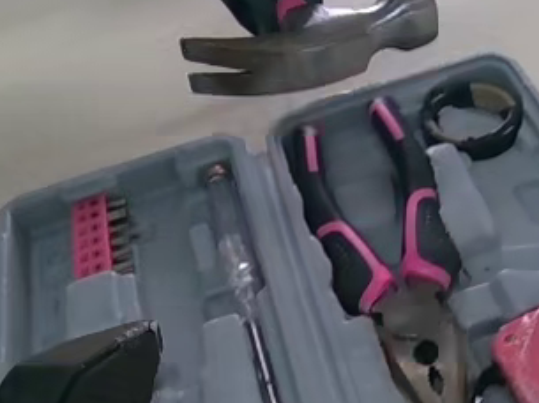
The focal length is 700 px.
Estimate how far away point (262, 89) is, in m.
0.203
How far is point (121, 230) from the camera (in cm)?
29.8
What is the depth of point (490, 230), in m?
0.269
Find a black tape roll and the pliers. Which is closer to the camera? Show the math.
Black tape roll: pixel (495, 99), depth ≈ 31.3 cm
Pliers: pixel (417, 329), depth ≈ 24.7 cm
Comparison: 24.7 < 31.3
Answer: pliers
